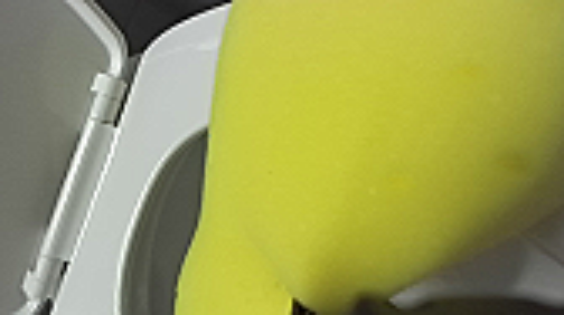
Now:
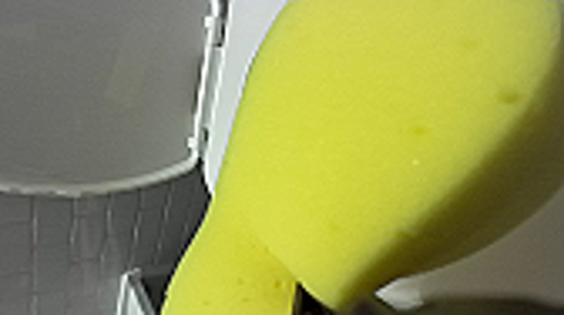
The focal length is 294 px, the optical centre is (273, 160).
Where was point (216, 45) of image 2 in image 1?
[107, 122]
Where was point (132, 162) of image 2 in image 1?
out of view
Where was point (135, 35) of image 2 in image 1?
out of view
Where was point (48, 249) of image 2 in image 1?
out of view
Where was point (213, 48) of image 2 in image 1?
[100, 125]
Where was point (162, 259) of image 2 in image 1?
out of view
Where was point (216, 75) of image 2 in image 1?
[98, 170]
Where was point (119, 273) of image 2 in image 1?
out of view
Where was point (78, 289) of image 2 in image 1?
out of view
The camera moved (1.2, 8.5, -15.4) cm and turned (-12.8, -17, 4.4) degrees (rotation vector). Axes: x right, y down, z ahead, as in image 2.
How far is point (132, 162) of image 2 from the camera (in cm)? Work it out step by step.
Same point in image 1: out of view, so can't triangulate
Depth by eye ≈ 45.5 cm
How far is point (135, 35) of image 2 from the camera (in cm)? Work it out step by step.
Same point in image 1: out of view, so can't triangulate
Depth by eye ≈ 41.1 cm
